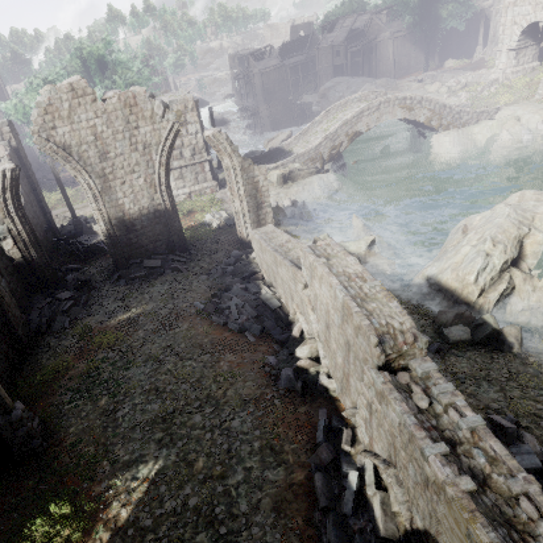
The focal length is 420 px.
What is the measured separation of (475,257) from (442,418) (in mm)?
10347

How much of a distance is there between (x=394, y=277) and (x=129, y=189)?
38.1 ft

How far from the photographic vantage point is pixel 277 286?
46.8 feet

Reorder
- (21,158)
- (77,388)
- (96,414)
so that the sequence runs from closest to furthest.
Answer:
(96,414)
(77,388)
(21,158)

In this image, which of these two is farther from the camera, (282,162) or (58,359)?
(282,162)

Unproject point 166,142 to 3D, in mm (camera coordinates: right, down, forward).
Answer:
(-4265, -5058, 17299)

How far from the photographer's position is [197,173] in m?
28.8

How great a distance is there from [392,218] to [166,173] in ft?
47.9

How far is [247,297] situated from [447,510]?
9.97 metres

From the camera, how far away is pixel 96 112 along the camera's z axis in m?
16.1

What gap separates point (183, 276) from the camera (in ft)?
57.1

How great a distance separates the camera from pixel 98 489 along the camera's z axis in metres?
8.10

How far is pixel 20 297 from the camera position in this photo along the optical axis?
15808 mm

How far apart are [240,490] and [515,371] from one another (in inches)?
306

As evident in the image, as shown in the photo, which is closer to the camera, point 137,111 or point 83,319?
point 83,319

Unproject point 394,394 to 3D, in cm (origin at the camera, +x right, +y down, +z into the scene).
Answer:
(167, 171, 577)

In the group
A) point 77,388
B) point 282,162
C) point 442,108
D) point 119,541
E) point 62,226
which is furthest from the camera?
point 442,108

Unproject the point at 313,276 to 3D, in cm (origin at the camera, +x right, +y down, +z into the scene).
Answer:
(92, 15, 989)

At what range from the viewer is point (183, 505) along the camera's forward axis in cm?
745

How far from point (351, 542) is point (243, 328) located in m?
7.42

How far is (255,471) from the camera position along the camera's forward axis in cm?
792

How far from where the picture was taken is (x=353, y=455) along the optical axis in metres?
7.53
